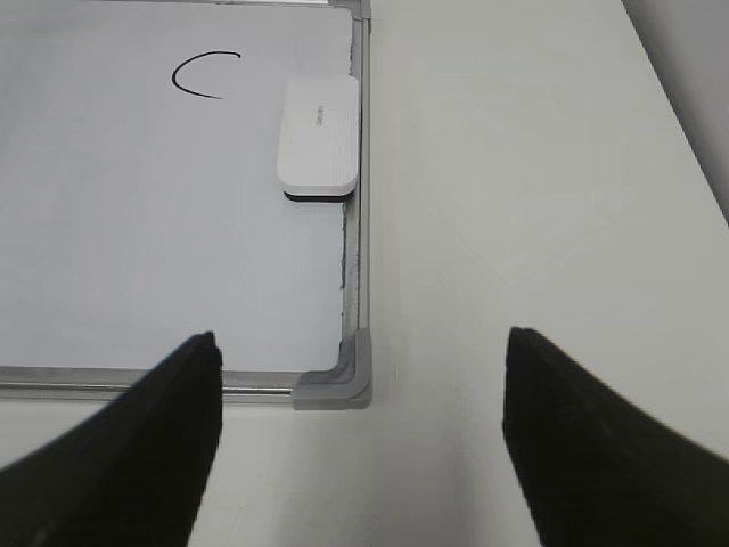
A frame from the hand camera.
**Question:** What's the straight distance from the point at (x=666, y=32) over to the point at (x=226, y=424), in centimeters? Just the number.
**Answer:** 54.8

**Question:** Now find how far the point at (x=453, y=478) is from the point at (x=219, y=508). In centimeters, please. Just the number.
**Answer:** 13.1

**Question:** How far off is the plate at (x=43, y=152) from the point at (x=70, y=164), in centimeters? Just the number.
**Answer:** No plate visible.

